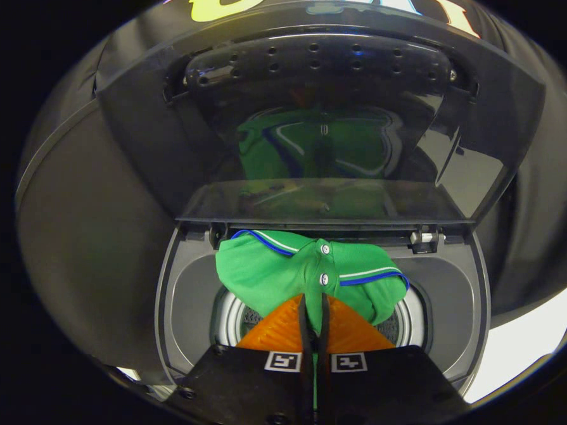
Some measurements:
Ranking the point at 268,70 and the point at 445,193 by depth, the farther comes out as the point at 445,193.
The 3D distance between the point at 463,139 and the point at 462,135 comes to 0.4 centimetres.
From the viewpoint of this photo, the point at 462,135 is 9.2 centimetres away.
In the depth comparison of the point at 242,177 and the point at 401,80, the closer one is the point at 401,80.
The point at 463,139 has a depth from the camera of 9.3 centimetres.
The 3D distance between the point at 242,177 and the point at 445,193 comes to 18.9 centimetres.
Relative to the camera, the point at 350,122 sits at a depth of 11.4 centimetres.
